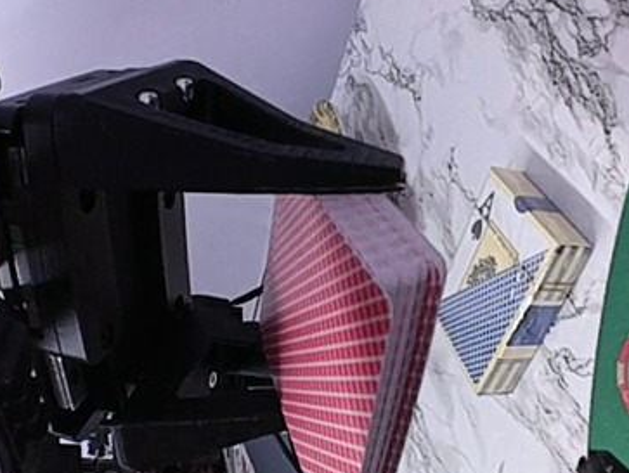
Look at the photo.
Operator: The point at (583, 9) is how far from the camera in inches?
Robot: 9.5 inches
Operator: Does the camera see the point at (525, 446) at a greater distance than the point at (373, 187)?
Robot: Yep
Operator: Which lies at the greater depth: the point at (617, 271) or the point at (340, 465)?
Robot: The point at (617, 271)
